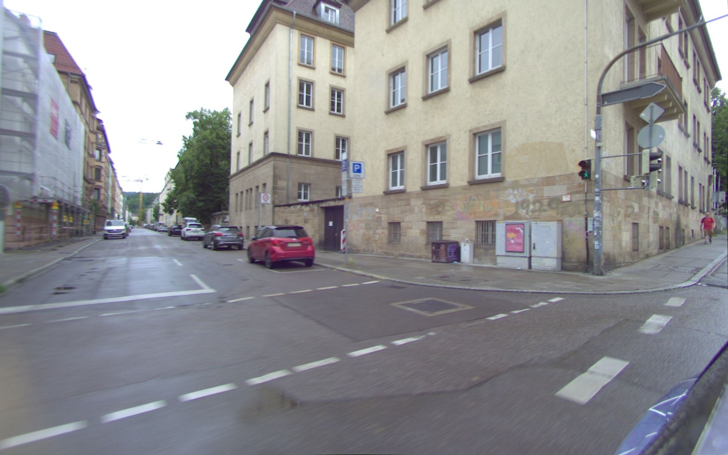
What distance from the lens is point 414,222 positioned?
53.8 feet

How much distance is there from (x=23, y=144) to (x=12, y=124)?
1849mm

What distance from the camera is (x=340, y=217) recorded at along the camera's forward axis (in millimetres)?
21611

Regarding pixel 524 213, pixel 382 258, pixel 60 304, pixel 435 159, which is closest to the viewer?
pixel 60 304

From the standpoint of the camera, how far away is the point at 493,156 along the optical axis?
13671mm

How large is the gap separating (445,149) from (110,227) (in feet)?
120

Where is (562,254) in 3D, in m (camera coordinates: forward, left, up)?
(11.26, -6.09, -0.91)

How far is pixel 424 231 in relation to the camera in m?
16.0

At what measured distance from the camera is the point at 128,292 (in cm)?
836

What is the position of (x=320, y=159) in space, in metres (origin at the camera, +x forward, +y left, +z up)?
(30.03, 3.05, 4.89)

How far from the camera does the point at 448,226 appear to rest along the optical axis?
14.9 meters

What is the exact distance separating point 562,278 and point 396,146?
396 inches

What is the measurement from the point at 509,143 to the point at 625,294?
6.47 metres

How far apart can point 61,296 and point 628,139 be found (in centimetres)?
1608

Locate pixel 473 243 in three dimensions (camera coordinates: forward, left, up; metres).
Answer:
(13.79, -4.17, -0.70)

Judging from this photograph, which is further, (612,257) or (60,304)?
(612,257)

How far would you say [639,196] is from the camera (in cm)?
1304

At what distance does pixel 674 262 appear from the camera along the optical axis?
1205 cm

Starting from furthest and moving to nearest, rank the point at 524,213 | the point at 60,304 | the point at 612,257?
the point at 524,213 > the point at 612,257 > the point at 60,304

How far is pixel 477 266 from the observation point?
39.7 ft

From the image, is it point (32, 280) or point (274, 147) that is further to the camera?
point (274, 147)

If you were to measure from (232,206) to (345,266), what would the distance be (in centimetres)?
2986
